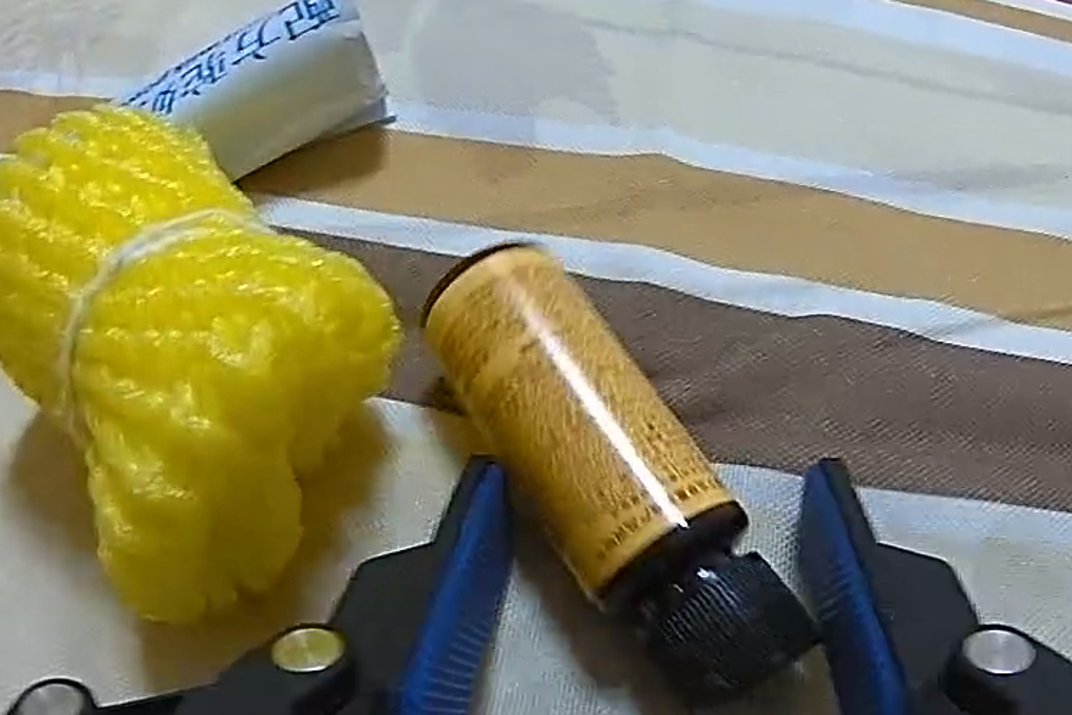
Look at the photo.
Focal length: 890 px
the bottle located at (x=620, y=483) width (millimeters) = 22
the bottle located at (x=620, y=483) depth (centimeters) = 10.7
